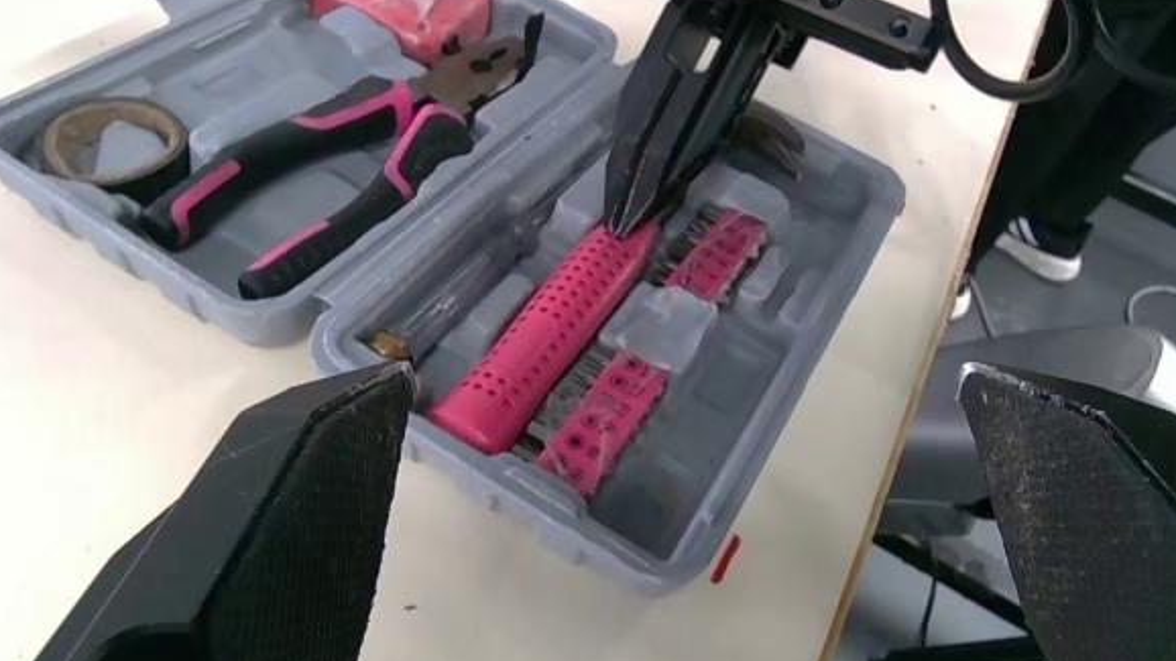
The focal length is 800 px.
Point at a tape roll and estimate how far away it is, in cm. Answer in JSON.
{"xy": [80, 127], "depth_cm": 25.0}
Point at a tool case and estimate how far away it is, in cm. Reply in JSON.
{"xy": [239, 59], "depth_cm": 28.7}
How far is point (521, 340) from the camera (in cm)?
22.2
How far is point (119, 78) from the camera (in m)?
0.261
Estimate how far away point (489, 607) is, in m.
0.194
